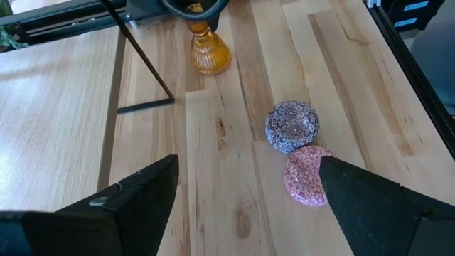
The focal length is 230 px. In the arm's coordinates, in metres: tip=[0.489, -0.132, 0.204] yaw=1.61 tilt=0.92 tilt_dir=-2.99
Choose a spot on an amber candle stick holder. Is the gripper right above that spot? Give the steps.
Amber candle stick holder: at (210, 52)
Where the gripper would land: (263, 231)
Offset right in the image ~ -0.060 m
Offset up in the image ~ 0.249 m
Image right, in the arm's axes = (cos(yaw), sin(yaw)) = (cos(1.61), sin(1.61)) = (-0.039, 0.999)
Image up, in the arm's axes = (-sin(yaw), cos(yaw)) = (-0.999, -0.039)
Move = offset right * image right + offset up * image up = -0.060 * (-0.039, 0.999) + 0.249 * (-0.999, -0.039) = (-0.246, -0.070) m
Target = tip + move = (0.489, -0.132) + (-0.246, -0.070) = (0.243, -0.202) m
Length of the move = sqrt((-0.246)**2 + (-0.070)**2) = 0.256 m
Lined up (within 0.02 m)? 0.256 >= 0.02, so no
